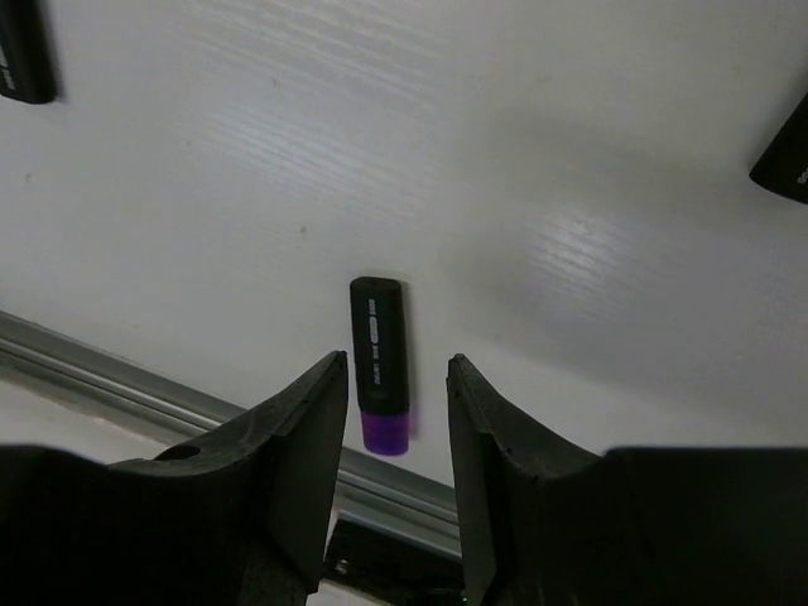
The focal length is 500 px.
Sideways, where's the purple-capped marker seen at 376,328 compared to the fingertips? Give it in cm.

Left by 1.2 centimetres

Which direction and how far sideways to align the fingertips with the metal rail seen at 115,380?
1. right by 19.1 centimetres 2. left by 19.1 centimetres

2

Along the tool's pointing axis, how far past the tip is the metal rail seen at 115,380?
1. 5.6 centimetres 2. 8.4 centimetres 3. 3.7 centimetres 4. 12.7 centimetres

2

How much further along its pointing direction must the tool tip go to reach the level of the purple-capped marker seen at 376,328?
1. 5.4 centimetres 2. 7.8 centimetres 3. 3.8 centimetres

1

